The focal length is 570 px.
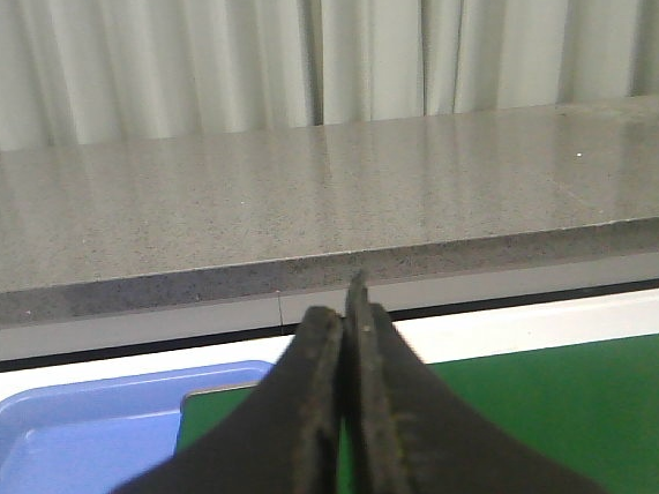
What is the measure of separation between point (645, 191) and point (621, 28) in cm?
65.2

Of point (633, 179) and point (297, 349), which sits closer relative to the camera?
point (297, 349)

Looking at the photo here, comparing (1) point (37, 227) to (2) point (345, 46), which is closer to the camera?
(1) point (37, 227)

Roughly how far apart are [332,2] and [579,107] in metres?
0.554

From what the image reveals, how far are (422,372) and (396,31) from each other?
3.621ft

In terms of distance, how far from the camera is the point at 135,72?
1.069 m

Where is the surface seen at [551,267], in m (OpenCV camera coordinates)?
(0.246, 0.022, 0.631)

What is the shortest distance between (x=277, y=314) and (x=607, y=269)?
1.224ft

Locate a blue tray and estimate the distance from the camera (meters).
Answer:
[79,446], 0.498 meters

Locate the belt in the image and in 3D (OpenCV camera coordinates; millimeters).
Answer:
[551, 411], at (155, 115, 405)

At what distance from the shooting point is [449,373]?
451mm

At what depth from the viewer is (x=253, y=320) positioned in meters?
0.618

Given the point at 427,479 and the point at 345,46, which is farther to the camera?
the point at 345,46

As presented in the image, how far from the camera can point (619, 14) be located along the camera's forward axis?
3.813 feet

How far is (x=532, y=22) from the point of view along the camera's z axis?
3.715 ft

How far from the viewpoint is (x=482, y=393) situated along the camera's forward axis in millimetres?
427

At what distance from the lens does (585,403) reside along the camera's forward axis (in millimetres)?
411

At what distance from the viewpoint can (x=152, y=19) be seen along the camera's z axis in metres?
1.030

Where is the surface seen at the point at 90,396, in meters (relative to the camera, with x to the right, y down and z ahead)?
(-0.209, 0.130, 0.516)
